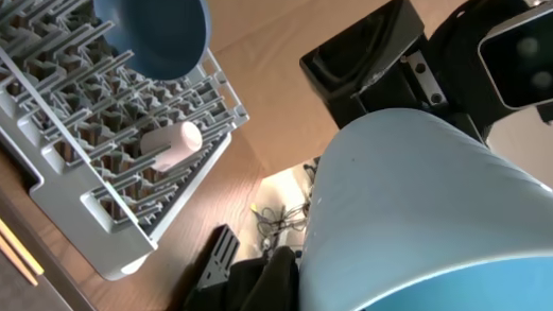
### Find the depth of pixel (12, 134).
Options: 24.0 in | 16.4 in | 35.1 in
16.4 in

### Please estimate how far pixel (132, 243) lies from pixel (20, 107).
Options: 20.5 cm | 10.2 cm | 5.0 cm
20.5 cm

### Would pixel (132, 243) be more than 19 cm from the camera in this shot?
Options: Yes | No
Yes

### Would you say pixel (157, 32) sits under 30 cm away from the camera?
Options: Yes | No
No

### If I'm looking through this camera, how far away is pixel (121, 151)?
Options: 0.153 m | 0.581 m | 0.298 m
0.581 m

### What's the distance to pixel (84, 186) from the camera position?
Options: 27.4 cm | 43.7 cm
43.7 cm

